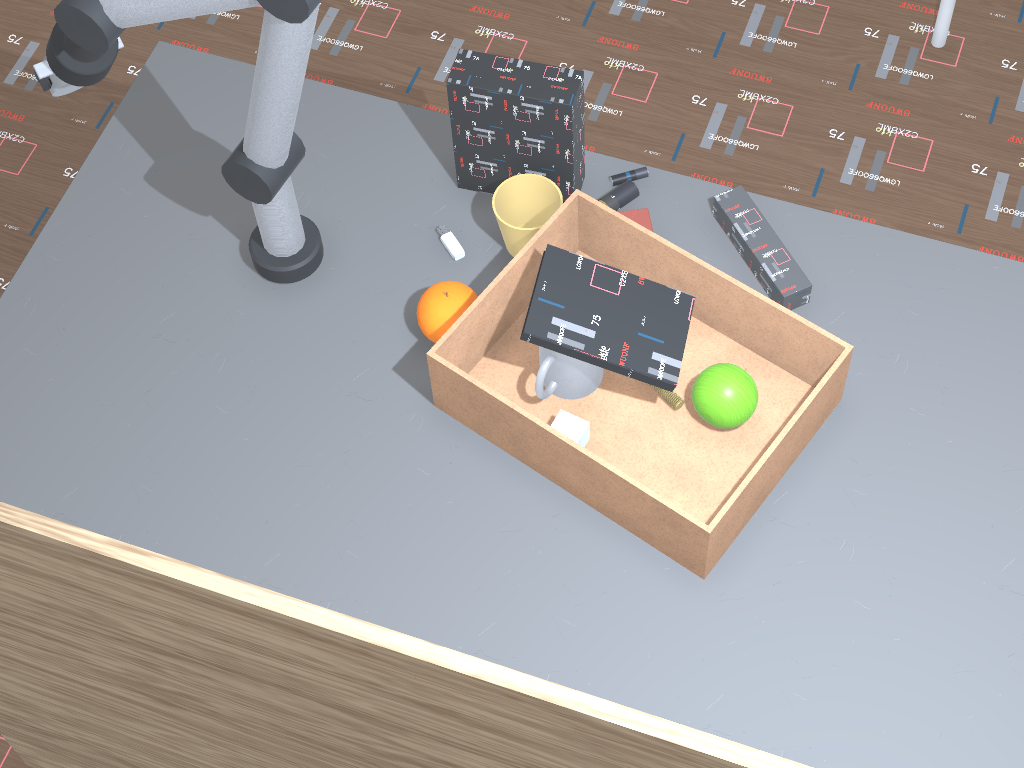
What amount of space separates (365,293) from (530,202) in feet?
0.802

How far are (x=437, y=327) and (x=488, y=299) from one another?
0.083 metres

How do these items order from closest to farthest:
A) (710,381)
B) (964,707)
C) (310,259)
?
(964,707) → (710,381) → (310,259)

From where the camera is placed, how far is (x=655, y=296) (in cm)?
207.3

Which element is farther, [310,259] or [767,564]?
[310,259]

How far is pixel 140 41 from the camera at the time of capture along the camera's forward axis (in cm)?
356.1

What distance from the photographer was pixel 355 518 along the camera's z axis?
81.15 inches

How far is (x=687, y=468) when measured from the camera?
207.4 cm

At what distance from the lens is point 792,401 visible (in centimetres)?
211.7

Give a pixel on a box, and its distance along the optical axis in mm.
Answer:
(761, 248), 2193 mm

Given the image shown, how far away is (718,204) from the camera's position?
2.237 metres

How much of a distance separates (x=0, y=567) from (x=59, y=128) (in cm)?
170.9

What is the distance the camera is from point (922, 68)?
343.5cm

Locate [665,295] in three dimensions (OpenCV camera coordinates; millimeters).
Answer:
(184, -106, 2078)

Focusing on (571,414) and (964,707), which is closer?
(964,707)

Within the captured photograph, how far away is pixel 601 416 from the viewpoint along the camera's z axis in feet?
6.946

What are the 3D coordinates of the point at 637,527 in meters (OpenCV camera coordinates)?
(0.146, 0.167, 2.013)

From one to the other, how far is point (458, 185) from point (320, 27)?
137.4 cm
